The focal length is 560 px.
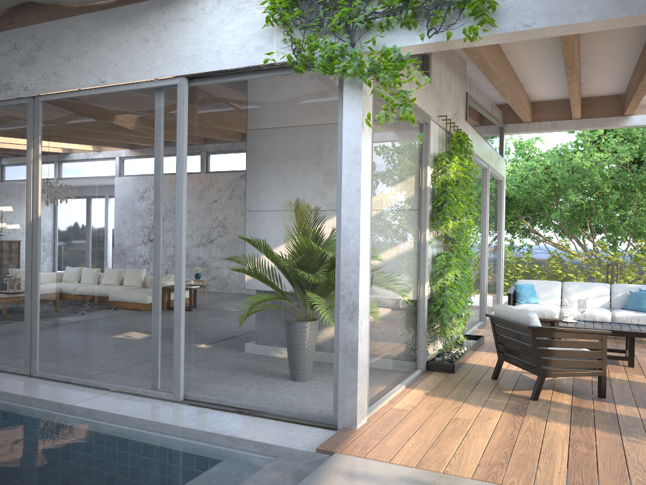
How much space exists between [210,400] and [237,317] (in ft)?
2.45

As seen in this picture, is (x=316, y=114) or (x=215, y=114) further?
(x=215, y=114)

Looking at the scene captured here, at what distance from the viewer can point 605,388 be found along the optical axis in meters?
4.94

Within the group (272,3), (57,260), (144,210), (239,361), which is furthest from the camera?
(57,260)

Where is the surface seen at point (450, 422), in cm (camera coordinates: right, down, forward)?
(96, 135, 421)

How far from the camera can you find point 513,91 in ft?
26.7

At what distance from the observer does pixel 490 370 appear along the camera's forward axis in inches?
234

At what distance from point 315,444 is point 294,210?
1719 millimetres

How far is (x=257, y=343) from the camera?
14.7ft

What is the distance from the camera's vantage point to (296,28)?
423 centimetres

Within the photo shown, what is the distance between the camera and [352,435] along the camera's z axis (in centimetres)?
390

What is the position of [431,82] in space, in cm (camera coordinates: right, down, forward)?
(116, -170, 594)

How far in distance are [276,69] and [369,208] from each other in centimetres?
133

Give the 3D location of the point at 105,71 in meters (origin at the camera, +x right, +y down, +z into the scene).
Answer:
(-1.96, -1.54, 5.05)

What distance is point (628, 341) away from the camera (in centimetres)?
660

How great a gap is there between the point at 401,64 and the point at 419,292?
2.66 meters

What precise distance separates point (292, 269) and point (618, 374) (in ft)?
12.5

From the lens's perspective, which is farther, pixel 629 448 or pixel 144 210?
pixel 144 210

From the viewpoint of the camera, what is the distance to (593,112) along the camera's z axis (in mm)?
10550

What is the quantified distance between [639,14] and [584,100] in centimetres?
809

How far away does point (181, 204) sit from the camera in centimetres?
469

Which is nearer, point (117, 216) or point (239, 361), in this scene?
point (239, 361)

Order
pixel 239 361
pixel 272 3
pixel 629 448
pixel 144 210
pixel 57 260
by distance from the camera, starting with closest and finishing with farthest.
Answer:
pixel 629 448
pixel 272 3
pixel 239 361
pixel 144 210
pixel 57 260
